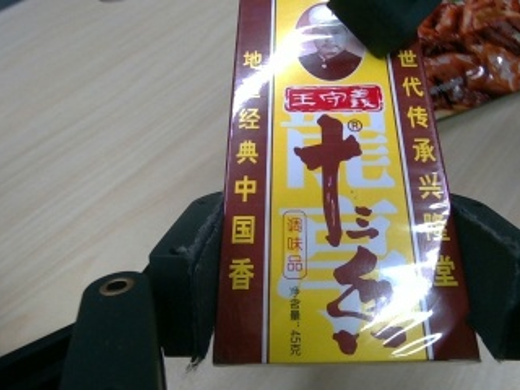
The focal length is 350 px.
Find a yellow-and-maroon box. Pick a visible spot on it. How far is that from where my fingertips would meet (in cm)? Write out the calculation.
Where the fingertips would meet: at (334, 218), depth ≈ 11.4 cm
Yellow-and-maroon box: at (343, 291), depth ≈ 7.4 cm
Forward = object depth − fingertip depth = 7.4 − 11.4 = -4.0 cm
Right of the fingertips ≈ -0.1 cm
Down from the fingertips ≈ 1.3 cm
Total distance = √(forward² + right² + down²) = √((-4.0)² + (-0.1)² + 1.3²) = 4.2 cm
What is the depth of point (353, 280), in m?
0.075
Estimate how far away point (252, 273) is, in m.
0.075
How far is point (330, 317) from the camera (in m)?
0.072
